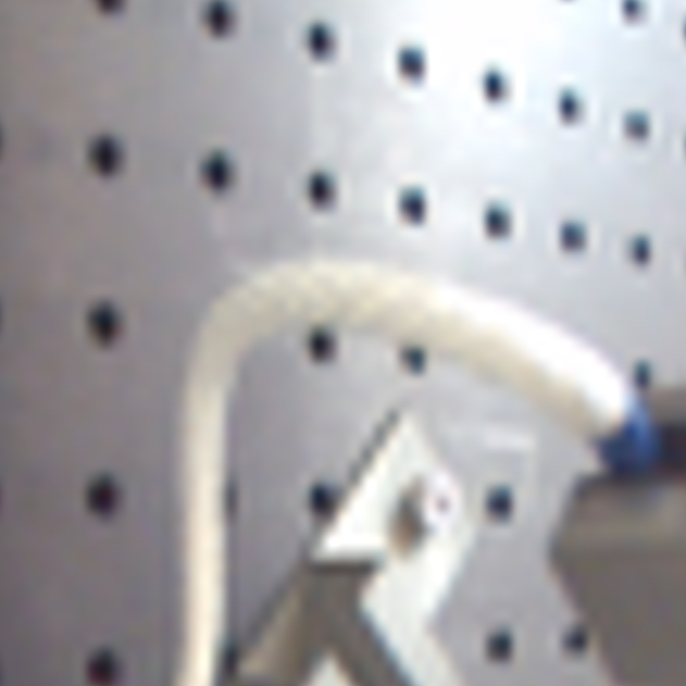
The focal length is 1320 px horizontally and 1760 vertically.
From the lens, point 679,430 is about 13.2 centimetres away.
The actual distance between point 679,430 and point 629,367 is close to 19.6 centimetres.
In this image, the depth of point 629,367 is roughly 32.5 centimetres.
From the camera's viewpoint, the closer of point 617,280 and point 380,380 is point 380,380.
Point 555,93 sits 31.7 centimetres from the camera.
